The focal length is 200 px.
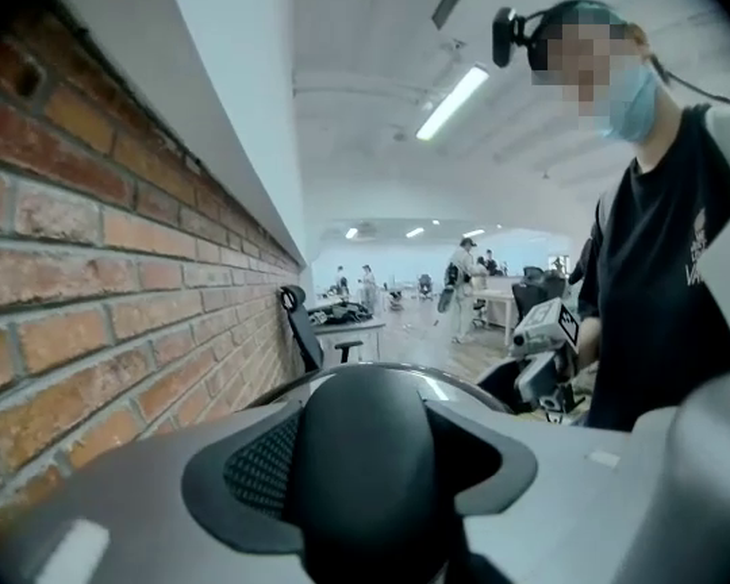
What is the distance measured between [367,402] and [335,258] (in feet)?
19.138

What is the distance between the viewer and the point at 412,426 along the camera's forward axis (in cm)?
8.8

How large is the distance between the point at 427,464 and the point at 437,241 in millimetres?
6780

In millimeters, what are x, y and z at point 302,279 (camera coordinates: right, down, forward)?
(-925, -195, 2920)

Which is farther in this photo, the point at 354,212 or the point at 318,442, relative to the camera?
the point at 354,212

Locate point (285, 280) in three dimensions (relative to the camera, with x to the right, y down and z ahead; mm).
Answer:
(-633, -96, 1569)

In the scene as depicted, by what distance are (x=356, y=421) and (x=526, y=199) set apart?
533.9cm

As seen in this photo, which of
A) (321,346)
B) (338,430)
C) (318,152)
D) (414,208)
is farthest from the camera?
(414,208)

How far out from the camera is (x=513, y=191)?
3.558 meters

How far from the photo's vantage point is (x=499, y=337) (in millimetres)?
3239

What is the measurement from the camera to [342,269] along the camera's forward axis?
5.787 m

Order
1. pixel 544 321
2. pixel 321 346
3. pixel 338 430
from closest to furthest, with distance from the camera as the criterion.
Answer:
1. pixel 338 430
2. pixel 544 321
3. pixel 321 346

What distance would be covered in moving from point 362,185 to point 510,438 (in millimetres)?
3447

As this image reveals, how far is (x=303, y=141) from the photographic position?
243.3 cm

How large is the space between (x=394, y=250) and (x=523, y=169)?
12.949 ft

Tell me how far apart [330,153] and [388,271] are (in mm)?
3799

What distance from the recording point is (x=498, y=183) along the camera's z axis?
11.636ft

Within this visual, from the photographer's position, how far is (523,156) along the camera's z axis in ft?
9.993

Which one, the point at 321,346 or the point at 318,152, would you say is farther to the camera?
the point at 318,152

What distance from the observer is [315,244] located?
297.7 cm

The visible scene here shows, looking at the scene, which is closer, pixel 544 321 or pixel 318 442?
pixel 318 442

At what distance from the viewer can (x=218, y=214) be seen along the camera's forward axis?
468mm

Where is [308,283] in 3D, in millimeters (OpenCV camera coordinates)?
(-835, -135, 2966)
